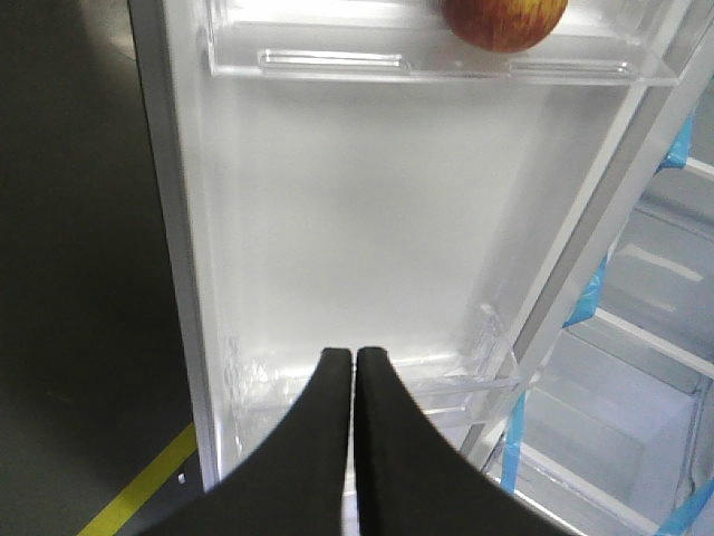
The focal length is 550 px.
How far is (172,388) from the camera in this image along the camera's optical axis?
1.28 m

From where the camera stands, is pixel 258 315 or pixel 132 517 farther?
pixel 132 517

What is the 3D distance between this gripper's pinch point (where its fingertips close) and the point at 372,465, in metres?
0.04

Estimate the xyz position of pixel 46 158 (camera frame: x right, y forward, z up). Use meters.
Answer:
(-0.796, 1.466, 0.233)

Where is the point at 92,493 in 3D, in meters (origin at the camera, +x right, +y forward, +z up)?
(-0.502, 1.086, -0.477)

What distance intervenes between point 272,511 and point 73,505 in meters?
1.22

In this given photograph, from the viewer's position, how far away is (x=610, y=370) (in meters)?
1.08

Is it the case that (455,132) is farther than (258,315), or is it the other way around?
(258,315)

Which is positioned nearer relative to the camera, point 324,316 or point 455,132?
point 455,132

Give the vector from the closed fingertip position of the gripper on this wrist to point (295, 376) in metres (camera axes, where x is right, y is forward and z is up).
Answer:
(-0.056, 0.429, -0.098)

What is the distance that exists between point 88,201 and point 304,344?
1126 millimetres

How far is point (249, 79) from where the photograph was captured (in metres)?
0.38

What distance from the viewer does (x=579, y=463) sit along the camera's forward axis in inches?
42.44

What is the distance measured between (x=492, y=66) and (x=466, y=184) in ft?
0.51

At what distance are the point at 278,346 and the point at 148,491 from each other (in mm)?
725

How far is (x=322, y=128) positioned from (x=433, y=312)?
0.24m

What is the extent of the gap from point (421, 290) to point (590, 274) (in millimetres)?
165

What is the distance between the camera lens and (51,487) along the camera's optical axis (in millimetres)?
1088

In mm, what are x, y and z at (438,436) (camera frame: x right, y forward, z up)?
(13, 82, -28)

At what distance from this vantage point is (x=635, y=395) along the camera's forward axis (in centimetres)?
106.9

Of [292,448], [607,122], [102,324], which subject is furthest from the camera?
[102,324]

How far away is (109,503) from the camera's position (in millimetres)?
1076

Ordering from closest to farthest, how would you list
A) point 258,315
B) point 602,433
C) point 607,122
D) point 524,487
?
point 607,122 → point 258,315 → point 524,487 → point 602,433

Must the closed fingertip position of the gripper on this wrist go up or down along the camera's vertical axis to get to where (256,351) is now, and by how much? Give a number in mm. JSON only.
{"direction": "down", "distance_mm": 73}

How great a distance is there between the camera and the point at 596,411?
1.13 m

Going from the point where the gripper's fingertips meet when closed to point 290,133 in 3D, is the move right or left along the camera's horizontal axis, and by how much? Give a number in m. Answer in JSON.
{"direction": "left", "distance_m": 0.046}

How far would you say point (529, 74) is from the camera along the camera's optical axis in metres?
0.32
